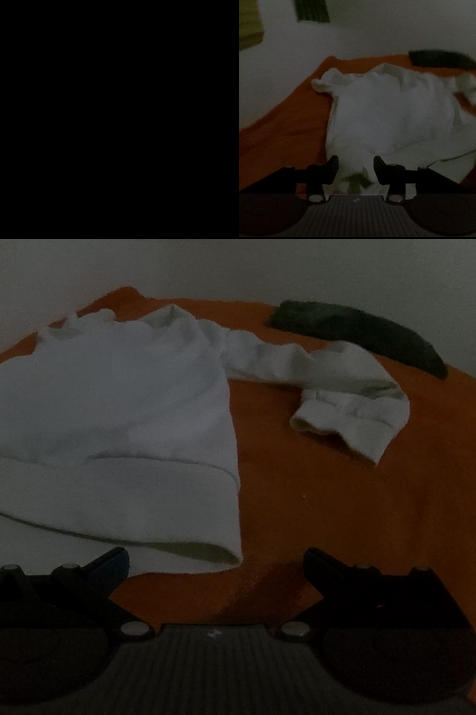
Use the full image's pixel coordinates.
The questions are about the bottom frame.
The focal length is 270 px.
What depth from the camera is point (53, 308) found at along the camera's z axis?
55.7cm

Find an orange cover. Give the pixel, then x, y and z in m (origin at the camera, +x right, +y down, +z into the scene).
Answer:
[345, 517], at (0.073, 0.026, 0.175)

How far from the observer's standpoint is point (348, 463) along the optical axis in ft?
0.700

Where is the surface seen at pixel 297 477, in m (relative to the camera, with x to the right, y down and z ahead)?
(0.043, 0.000, 0.199)

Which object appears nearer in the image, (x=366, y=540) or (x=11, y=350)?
(x=366, y=540)

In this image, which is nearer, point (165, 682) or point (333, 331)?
point (165, 682)

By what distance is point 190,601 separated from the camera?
13.1cm

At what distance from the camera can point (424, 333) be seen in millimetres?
804

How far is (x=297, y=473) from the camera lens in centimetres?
20.2

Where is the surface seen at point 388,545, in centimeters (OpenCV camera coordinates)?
(10.1, 4.4, 15.9)

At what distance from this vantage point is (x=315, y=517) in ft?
0.570

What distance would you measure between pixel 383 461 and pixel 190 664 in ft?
0.754

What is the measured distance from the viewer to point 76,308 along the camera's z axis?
641 millimetres

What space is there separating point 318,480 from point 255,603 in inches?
4.08

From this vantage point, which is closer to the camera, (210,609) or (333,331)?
(210,609)

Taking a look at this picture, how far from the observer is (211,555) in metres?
0.145

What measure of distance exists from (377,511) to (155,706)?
18.6 centimetres

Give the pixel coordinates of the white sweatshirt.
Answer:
[107,414]

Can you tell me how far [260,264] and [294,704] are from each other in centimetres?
120.5
